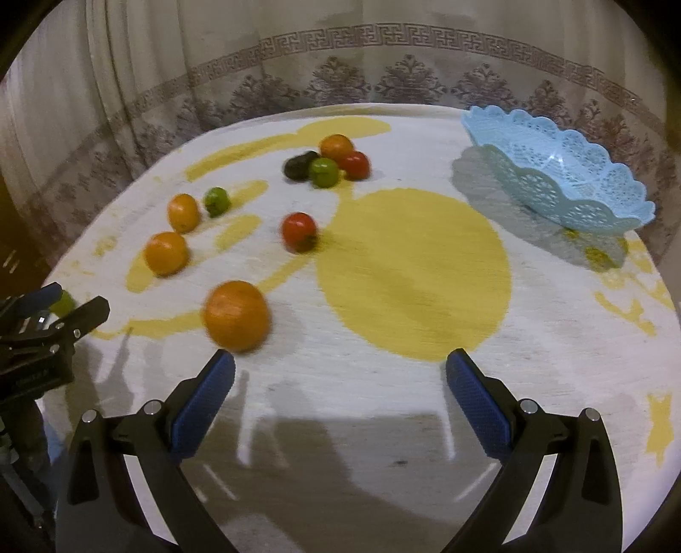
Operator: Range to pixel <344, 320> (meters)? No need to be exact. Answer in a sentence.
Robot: Pixel <344, 320> sits 0.14 m from the camera.
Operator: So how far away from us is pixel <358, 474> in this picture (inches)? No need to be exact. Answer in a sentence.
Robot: In this image, the depth of pixel <358, 474> is roughly 3 in.
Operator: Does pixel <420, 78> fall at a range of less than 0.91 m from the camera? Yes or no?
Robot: yes
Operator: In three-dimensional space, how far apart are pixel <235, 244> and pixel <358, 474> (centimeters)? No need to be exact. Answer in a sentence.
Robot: The real-world distance between pixel <235, 244> and pixel <358, 474> is approximately 18 cm.
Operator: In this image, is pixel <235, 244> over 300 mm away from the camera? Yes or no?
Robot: no
